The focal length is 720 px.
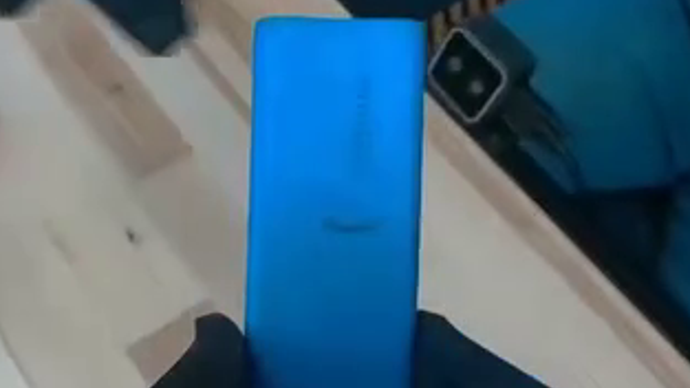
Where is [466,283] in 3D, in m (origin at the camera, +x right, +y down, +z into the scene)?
(0.061, 0.046, 0.376)

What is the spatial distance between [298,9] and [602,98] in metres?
0.411

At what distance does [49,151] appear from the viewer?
35.9 cm

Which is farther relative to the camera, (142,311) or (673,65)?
(673,65)

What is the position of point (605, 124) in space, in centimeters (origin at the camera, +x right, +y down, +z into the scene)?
(25.5, -6.8, 74.9)

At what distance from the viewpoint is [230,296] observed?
341mm

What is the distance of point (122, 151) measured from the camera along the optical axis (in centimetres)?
36.9

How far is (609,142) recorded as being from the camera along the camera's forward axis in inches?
29.70

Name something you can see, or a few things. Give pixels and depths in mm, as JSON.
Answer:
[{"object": "long blue block", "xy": [333, 270], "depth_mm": 99}]

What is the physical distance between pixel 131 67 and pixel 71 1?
61 millimetres

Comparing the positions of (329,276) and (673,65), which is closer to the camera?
(329,276)

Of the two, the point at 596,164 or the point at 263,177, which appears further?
the point at 596,164

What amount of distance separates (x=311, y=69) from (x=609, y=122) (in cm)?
70.3

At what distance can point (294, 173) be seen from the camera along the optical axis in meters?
0.100

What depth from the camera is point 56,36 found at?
398mm

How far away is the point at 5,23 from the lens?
1.293ft

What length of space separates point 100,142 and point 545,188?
24.7 cm

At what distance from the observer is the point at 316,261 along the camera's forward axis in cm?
9.9
